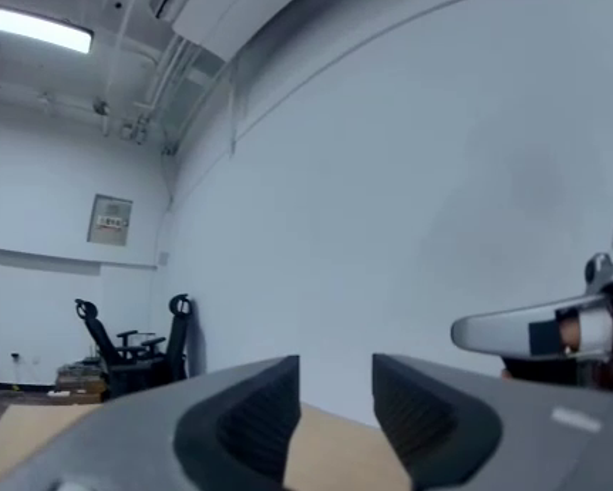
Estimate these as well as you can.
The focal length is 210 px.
the spot at (350, 157) distance from viewpoint = 661 mm
range the smooth room wall @ (462, 147) to the spot at (337, 365) = 693 mm
the spot at (337, 365) z distance from camera = 592 mm
the spot at (155, 265) → the spot at (454, 208) length = 2799 mm
the smooth room wall @ (462, 147) depth (from camera) = 421 mm
